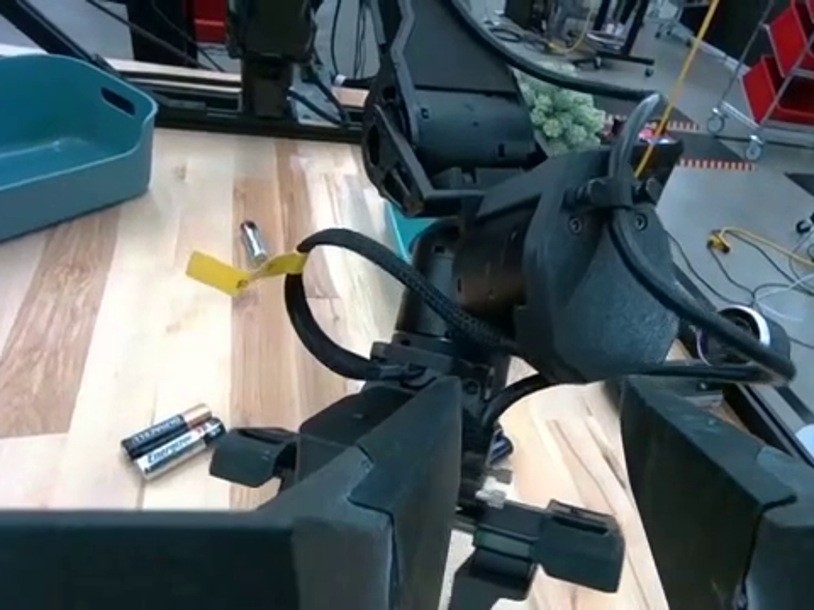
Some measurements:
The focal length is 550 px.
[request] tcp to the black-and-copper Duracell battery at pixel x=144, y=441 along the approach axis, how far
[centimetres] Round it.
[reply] Approx. 17 cm.
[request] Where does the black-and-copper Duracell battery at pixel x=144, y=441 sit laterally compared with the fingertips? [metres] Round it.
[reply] Left: 0.21 m.
